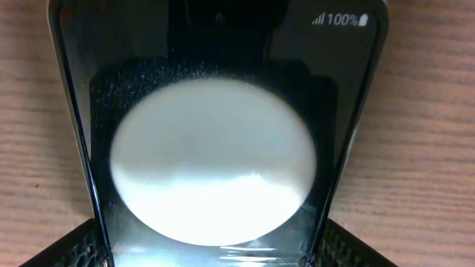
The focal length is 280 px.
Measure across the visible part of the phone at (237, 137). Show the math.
True span ≈ 7.3 cm
Edge pixels: (76, 137), (353, 137)
Apparent span = 353 - 76 = 277 px
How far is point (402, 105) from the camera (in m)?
0.074
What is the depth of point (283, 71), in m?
0.062
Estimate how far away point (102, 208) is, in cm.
8.2
